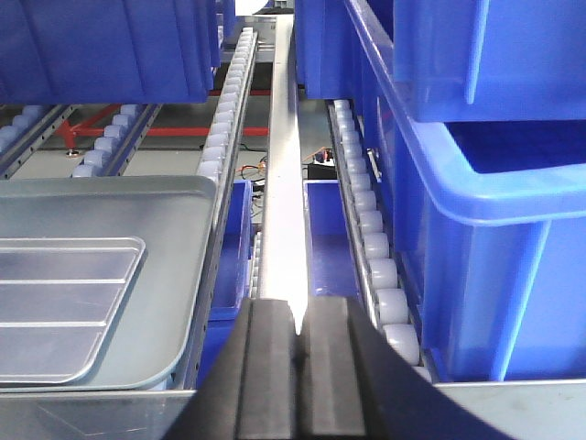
Q1. From where the camera sits, does point column 55, row 291 lie nearer than point column 555, row 250? Answer yes or no.
A1. No

Q2. distance camera point column 49, row 346
[centimetres] Roughly is fine.
A2. 32 centimetres

Q3. Can you tell how far point column 222, row 211 is from the camera? [centimetres] Roughly is fine.
A3. 49 centimetres

Q4. In terms of distance from the camera, does point column 148, row 31 exceed point column 559, row 95? Answer yes or no.
A4. Yes

Q5. Say the depth of point column 435, row 158. [centimetres] Roughly is fine.
A5. 22 centimetres

Q6. Point column 148, row 31 and point column 555, row 250: distance? [centimetres] Roughly is fine.
A6. 57 centimetres

